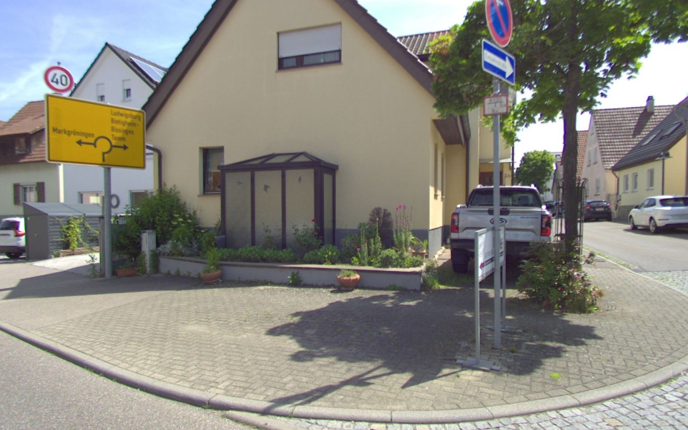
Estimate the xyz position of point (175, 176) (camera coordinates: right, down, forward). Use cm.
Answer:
(-475, -106, 1198)

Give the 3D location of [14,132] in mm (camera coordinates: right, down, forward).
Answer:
(-21451, -5205, 27529)

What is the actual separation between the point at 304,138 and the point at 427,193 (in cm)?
334

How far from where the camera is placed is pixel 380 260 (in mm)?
7991

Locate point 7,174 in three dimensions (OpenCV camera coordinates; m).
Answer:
(-21.64, -2.56, 27.07)

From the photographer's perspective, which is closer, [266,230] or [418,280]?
[418,280]

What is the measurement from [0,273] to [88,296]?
655 centimetres

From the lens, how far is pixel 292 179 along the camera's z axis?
10.8 m

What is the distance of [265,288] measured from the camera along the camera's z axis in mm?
8188

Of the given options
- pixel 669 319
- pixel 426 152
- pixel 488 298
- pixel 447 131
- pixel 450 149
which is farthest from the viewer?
pixel 450 149

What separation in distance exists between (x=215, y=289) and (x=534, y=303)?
5679 mm

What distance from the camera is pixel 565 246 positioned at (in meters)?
7.41

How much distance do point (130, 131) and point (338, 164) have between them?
17.8 feet

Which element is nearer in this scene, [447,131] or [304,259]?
[304,259]

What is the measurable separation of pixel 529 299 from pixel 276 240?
5574mm

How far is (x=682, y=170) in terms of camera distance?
84.7ft

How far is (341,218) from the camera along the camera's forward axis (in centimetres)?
1054

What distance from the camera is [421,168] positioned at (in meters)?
9.99

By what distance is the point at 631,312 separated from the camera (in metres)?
5.81

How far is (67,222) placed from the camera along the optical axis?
51.1 feet

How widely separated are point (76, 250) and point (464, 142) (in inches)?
563

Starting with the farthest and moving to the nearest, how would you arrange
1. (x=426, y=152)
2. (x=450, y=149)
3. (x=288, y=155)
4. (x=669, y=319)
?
(x=450, y=149), (x=288, y=155), (x=426, y=152), (x=669, y=319)

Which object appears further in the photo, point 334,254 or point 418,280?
point 334,254
